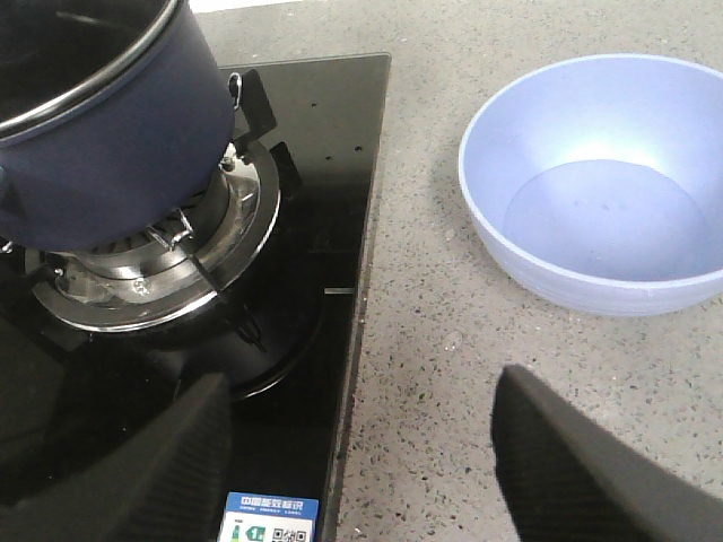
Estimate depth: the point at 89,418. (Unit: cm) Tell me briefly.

The depth is 30.7 cm.

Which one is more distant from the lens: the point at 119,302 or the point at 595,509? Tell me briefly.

The more distant is the point at 119,302.

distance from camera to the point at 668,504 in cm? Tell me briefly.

About 6.7 cm from the camera.

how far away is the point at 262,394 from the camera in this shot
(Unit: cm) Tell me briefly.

I'd estimate 29.6 cm.

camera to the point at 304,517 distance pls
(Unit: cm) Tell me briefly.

Its depth is about 25.5 cm.

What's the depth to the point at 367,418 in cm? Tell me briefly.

Approximately 28.4 cm.

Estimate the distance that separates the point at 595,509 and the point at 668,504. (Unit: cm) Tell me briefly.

About 0.8 cm, straight-line.

